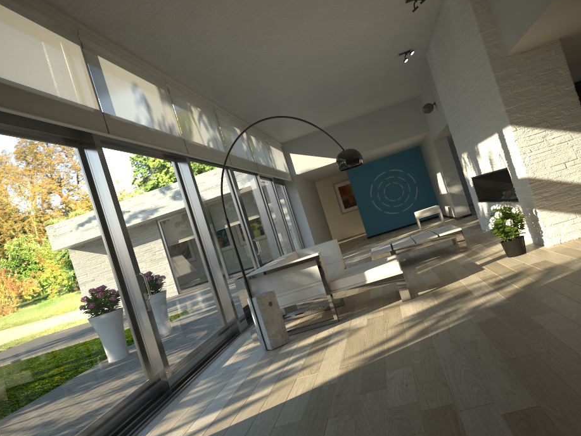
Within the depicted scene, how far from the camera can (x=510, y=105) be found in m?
5.67

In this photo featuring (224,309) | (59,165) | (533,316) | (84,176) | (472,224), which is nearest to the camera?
(533,316)

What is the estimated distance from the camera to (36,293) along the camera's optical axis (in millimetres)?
3374

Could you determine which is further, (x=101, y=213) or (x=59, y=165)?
(x=101, y=213)

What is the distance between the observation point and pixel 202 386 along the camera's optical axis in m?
4.27

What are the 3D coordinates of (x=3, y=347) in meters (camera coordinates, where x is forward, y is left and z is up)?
(2.97, 1.52, -0.69)

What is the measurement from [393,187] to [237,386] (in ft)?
44.3

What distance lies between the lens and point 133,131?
496 cm

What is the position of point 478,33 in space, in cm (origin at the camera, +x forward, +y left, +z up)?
(576, -192, 189)

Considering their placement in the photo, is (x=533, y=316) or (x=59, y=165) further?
(x=59, y=165)

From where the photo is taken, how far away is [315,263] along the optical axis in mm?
5254

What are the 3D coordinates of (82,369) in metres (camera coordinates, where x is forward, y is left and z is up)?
(3.58, 1.33, -0.97)

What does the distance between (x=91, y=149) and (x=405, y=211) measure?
1335 centimetres

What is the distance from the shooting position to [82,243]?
13.3 ft

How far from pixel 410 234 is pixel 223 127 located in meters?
6.35

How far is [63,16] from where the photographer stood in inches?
168

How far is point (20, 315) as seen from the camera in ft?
10.4

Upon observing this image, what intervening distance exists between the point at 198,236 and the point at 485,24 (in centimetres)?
374

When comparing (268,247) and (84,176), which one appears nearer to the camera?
(84,176)

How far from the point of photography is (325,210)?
69.0 feet

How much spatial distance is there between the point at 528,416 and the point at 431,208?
1204 centimetres

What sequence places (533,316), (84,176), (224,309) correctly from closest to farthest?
1. (533,316)
2. (84,176)
3. (224,309)

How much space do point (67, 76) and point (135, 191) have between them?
4.09 ft
